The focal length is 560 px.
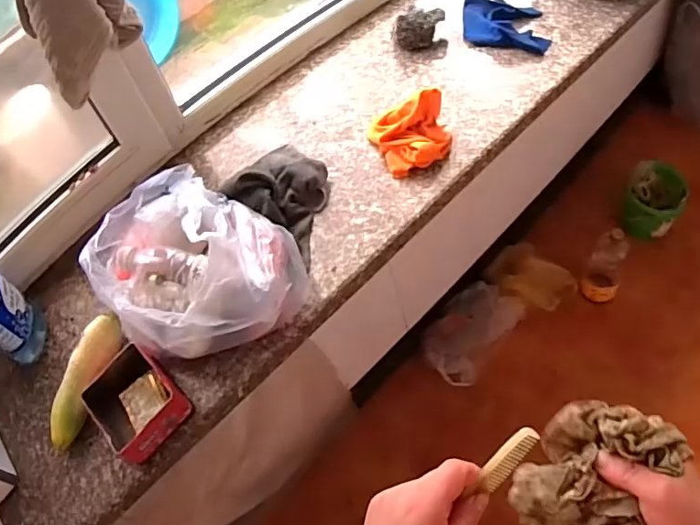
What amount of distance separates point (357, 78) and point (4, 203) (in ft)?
5.379

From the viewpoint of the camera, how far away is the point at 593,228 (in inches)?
58.09

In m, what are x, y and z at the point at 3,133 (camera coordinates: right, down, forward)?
(-1.369, -0.461, 1.847)

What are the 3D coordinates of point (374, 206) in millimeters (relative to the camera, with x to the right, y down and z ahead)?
(35, -81, 814)

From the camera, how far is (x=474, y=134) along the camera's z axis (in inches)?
33.25

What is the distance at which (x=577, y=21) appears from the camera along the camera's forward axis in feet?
3.096

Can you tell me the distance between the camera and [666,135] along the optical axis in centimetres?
157.9

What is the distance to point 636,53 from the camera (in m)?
1.500

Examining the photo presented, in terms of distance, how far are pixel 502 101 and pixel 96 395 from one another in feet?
2.493

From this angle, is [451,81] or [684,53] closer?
[451,81]

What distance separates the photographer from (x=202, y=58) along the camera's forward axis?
231.8 cm

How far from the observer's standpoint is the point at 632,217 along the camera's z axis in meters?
1.395

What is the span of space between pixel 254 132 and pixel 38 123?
138.5 centimetres

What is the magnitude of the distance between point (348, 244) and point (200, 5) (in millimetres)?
2428

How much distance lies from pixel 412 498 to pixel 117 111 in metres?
0.733

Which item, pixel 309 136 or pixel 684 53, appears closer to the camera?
pixel 309 136

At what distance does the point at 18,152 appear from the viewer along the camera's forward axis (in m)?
1.878

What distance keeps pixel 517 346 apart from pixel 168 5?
2071 millimetres

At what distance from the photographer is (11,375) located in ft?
2.551

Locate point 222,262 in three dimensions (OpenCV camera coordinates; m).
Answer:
(-0.137, 0.001, 0.592)
